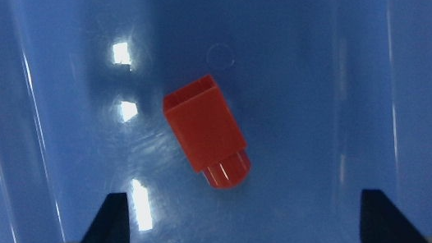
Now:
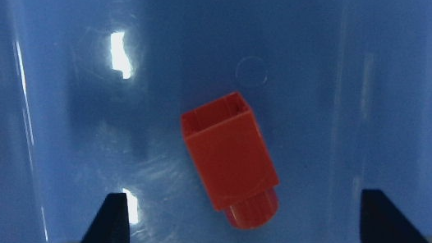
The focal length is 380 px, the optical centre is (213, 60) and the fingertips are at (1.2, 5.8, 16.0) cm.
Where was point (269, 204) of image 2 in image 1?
[242, 164]
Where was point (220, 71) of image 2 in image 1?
[193, 56]
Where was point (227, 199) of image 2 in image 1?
[203, 162]
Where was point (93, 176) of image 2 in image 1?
[94, 156]
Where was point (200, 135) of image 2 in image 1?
[176, 109]
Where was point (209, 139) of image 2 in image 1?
[183, 112]
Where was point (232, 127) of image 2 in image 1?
[202, 101]
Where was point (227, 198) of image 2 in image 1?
[203, 161]
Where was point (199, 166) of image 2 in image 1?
[177, 135]
